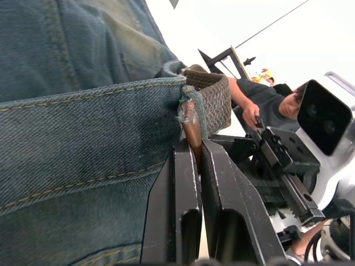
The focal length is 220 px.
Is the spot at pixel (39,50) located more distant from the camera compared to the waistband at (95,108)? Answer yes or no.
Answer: Yes
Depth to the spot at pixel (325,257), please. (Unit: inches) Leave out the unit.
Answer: 11.3
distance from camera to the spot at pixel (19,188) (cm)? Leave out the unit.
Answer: 8.9
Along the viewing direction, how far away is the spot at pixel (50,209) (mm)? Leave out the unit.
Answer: 98
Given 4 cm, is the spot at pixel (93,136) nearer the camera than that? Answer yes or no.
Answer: No
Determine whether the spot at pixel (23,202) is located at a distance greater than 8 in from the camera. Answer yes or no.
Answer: No
